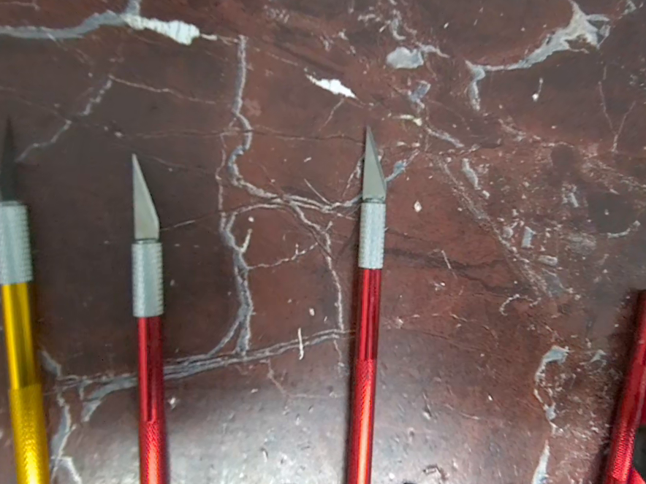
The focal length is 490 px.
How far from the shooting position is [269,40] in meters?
0.155

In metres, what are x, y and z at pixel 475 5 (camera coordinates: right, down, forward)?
(0.055, -0.079, 0.170)

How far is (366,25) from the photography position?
16.2cm

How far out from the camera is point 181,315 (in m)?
0.152

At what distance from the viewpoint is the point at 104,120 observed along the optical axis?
0.146 m

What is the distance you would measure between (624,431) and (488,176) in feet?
0.345

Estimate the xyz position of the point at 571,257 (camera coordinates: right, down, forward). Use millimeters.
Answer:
(94, 5, 180)

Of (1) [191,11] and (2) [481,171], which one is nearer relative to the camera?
(1) [191,11]

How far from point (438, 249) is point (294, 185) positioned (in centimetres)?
5.4

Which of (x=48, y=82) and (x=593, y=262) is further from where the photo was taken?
(x=593, y=262)

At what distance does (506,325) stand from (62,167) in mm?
152

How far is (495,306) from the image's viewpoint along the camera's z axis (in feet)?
0.571

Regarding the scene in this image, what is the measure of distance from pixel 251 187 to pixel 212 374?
0.182 feet

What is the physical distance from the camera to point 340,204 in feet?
0.530

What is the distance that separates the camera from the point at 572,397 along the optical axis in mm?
182

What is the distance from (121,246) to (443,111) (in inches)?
4.43

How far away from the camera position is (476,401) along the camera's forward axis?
0.173 meters

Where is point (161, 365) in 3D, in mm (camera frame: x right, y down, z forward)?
(-47, 34, 147)

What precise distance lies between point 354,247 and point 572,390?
9.9 cm

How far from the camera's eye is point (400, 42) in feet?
0.540

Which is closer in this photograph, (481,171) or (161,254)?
(161,254)
